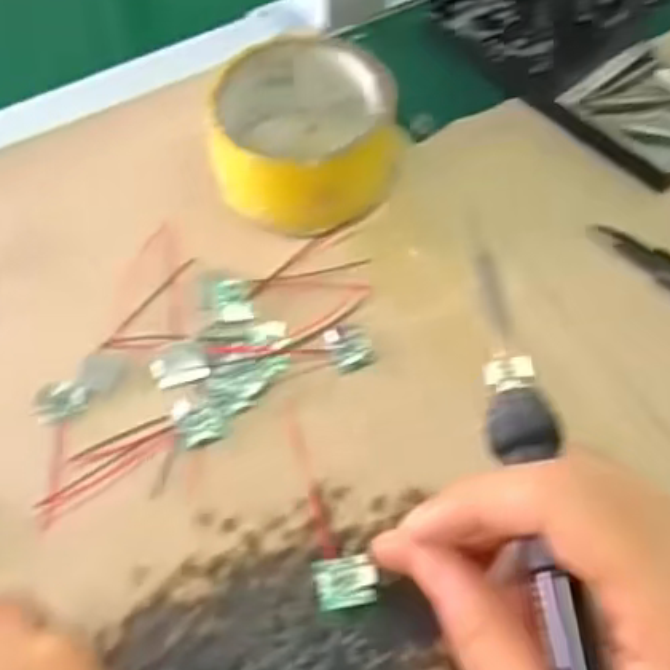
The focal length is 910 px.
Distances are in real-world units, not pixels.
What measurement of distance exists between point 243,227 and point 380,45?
16.6 centimetres

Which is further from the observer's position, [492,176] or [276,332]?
[492,176]

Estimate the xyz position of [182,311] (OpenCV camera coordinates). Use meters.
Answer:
(-0.068, -0.010, 0.402)

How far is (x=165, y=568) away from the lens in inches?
13.57

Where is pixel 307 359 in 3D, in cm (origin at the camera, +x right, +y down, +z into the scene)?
(-1.2, 1.0, 38.9)

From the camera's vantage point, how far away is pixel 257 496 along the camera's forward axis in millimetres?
359

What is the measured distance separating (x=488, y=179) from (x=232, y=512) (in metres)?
0.207

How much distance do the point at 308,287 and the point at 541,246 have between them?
110 mm

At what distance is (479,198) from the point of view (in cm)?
44.3

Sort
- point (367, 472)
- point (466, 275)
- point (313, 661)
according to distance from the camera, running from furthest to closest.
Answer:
1. point (466, 275)
2. point (367, 472)
3. point (313, 661)

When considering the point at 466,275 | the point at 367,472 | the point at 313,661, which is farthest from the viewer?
the point at 466,275

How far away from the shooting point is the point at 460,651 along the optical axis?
27.7 centimetres

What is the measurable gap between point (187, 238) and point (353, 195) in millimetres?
80

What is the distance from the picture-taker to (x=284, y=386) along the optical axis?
0.383 meters

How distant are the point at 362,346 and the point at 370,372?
12 mm

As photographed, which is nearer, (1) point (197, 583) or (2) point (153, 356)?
(1) point (197, 583)

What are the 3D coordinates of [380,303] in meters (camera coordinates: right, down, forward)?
(0.020, -0.014, 0.407)

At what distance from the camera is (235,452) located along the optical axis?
368 mm

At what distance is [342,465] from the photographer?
0.369 m

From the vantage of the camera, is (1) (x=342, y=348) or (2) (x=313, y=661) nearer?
(2) (x=313, y=661)

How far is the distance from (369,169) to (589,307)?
11.8 centimetres

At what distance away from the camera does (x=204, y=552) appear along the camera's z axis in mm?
348

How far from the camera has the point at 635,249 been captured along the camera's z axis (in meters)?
0.424
